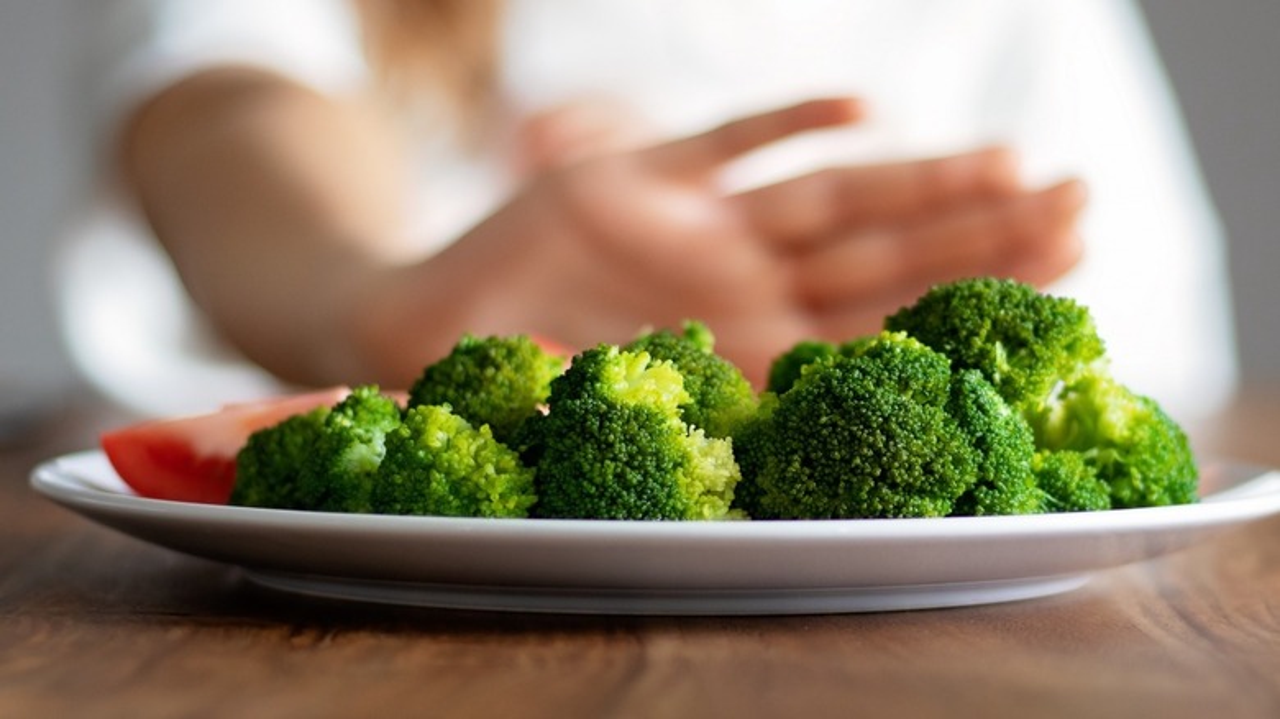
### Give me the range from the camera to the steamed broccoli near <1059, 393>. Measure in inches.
18.5 in, roughly.

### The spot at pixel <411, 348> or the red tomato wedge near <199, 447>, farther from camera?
The spot at pixel <411, 348> is the more distant one.

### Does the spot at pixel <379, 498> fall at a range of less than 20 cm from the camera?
no

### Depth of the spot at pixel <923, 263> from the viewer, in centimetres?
61.8 cm or so.

